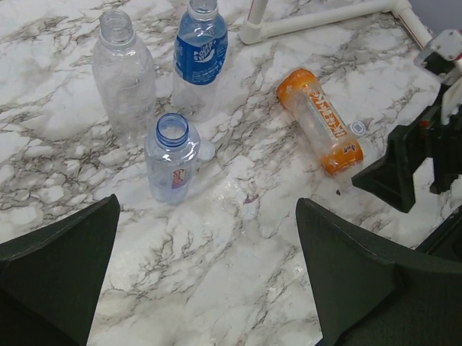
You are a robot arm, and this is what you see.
Which way across the photo must the white cap @ [206, 148] be dragged so that it reaches the orange bottle @ [337, 148]? Answer right or left. -> Right
Considering the location of the orange bottle @ [337, 148], what displacement along the camera's left/right, up/down and forward/back would the blue-labelled bottle @ [201, 40] need to reach it? Use meters. -> 0.192m to the right / 0.109m down / 0.114m forward
To reach the blue-labelled bottle @ [201, 40] in this image, which way should the white cap @ [206, 148] go vertically? -> Up
